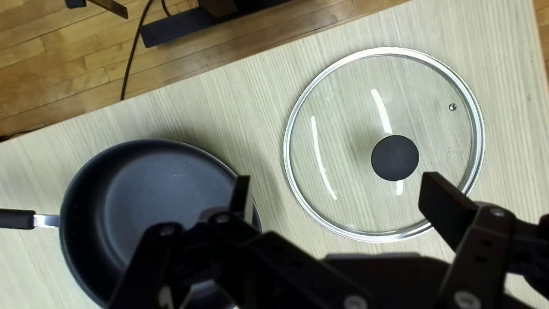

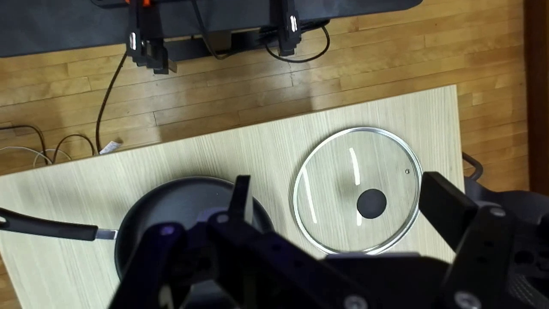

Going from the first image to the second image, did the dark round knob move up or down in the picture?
Down.
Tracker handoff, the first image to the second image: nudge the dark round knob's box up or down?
Down.
